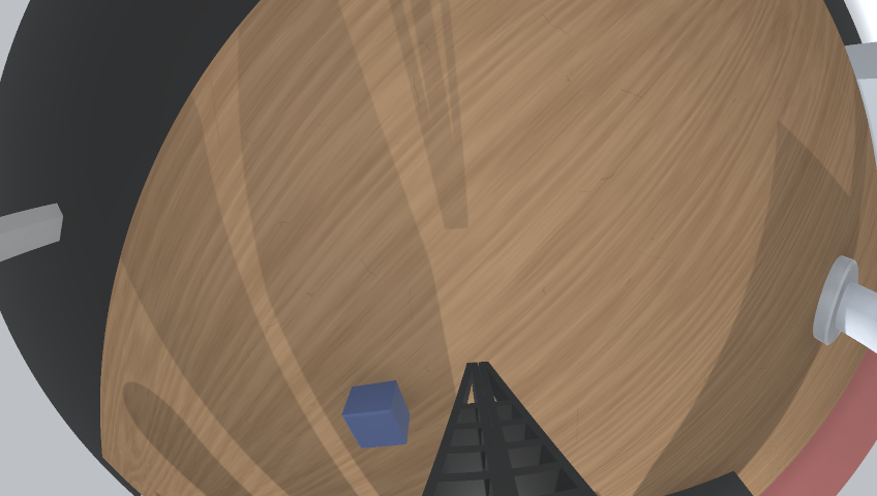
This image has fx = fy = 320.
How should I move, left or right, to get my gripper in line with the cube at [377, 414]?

Left.

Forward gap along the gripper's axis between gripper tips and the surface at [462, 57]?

Approx. 1.4 centimeters.

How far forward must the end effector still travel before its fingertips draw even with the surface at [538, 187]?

Approx. 1.6 centimeters.

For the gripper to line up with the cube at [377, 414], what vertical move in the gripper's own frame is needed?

2.2 centimeters down.

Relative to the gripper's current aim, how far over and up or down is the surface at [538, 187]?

2.4 centimeters to the right and 7.1 centimeters up.

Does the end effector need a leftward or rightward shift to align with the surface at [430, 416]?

Left.

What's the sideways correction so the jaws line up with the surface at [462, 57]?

0.6 centimeters to the left.

